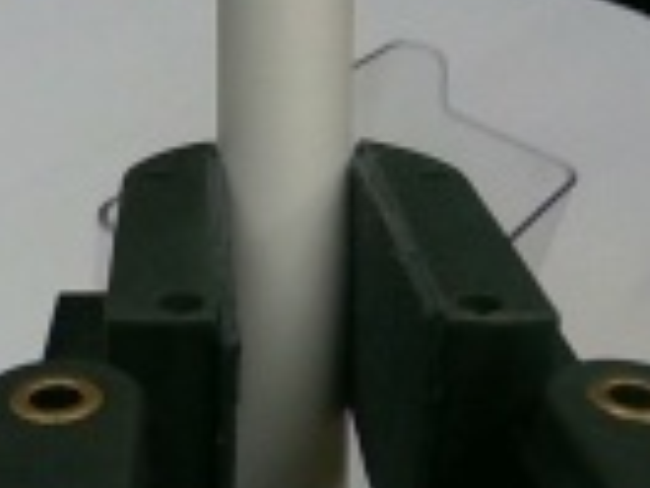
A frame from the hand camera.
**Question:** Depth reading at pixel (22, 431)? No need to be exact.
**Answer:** 7 centimetres

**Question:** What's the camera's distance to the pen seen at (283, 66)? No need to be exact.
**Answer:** 11 centimetres

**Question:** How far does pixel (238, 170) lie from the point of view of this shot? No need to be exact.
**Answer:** 11 centimetres

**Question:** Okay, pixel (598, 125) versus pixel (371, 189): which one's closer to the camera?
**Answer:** pixel (371, 189)

